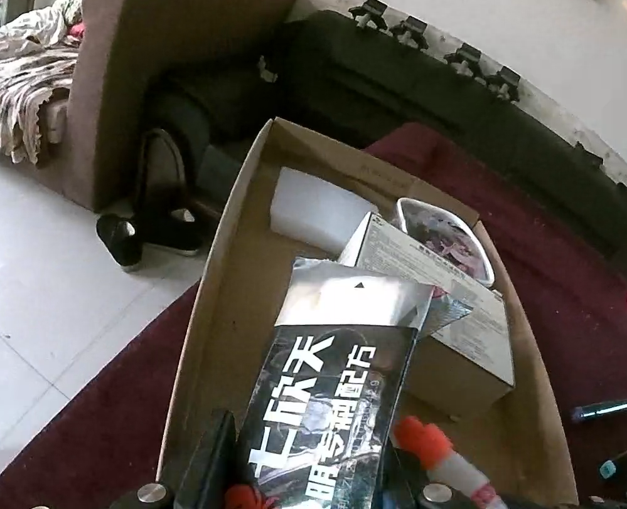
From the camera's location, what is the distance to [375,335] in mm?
102

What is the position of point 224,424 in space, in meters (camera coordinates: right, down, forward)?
(-0.024, 0.046, 0.095)

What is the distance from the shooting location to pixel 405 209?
0.908 ft

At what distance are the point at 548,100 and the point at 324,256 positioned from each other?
163.4 centimetres

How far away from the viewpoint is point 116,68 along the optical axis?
901 mm

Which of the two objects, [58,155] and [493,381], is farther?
[58,155]

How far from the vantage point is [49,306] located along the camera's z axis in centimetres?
92.0

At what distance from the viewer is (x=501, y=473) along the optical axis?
171 millimetres

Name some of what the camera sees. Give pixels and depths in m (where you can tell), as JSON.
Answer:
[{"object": "cardboard tray", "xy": [190, 338]}, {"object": "maroon tablecloth", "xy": [560, 250], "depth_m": 0.506}, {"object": "white printed box", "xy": [466, 331], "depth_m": 0.168}, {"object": "small lidded tin", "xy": [447, 237], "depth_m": 0.264}, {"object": "black foil packet", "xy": [322, 457], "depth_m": 0.081}]

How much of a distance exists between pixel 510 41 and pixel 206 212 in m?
1.402

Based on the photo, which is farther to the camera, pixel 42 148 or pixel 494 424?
pixel 42 148

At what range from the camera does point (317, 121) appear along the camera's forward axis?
142.2 cm

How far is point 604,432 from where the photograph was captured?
0.789 ft

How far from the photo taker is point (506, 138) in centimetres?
131.1

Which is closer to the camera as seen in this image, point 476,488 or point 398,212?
point 476,488

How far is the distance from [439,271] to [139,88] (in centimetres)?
116.3

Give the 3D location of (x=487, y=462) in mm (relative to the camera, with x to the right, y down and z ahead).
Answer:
(98, 109, 173)

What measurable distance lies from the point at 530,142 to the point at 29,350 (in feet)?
5.956
